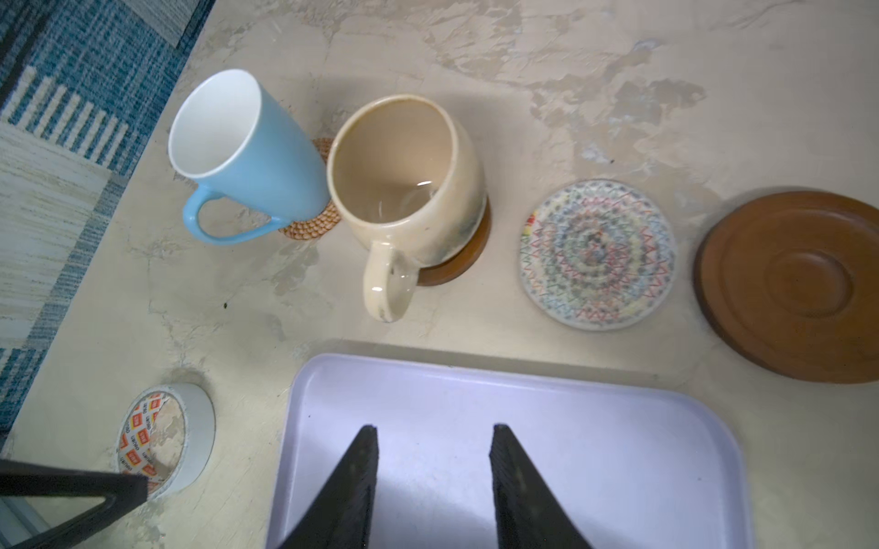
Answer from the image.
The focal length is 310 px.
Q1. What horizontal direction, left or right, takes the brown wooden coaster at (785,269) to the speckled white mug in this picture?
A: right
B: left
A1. B

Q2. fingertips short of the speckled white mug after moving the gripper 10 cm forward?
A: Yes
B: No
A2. A

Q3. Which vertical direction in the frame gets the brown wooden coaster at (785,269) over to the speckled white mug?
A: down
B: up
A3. B

